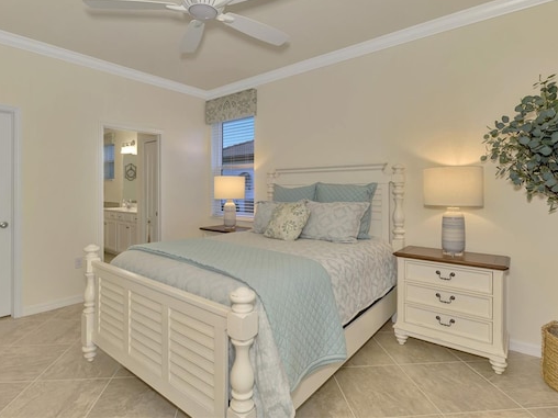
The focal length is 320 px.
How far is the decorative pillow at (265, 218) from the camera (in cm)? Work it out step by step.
Edges: (270, 200), (253, 231)
True span ≈ 36.2 cm
Span in pixels = √((270 − 253)² + (231 − 200)²) = 35 px
Depth = focal length × true span / span in pixels = 320 × 36.2 / 35 = 331.0 cm
